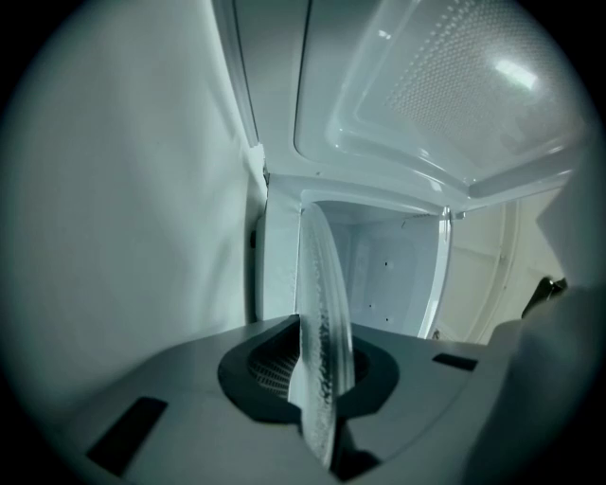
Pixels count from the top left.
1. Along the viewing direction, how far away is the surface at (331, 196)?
Depth: 12.1 cm.
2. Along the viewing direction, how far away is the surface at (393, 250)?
Depth: 23.6 cm.
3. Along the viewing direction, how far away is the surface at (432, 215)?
Depth: 14.5 cm.
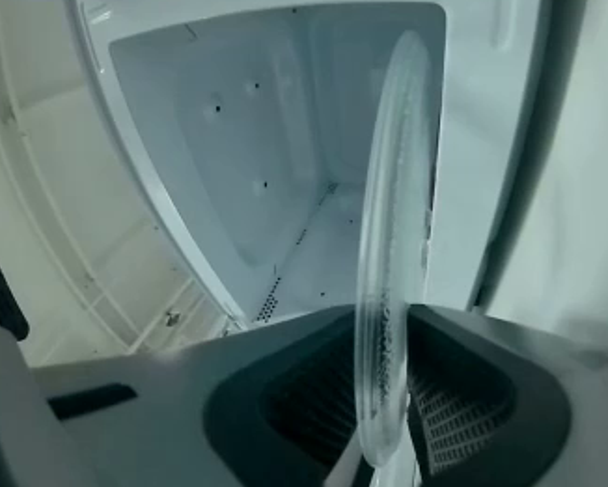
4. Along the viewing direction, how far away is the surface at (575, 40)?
Depth: 4.8 cm.
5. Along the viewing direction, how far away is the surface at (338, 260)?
Depth: 37.0 cm.
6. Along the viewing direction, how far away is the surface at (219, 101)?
Depth: 23.7 cm.
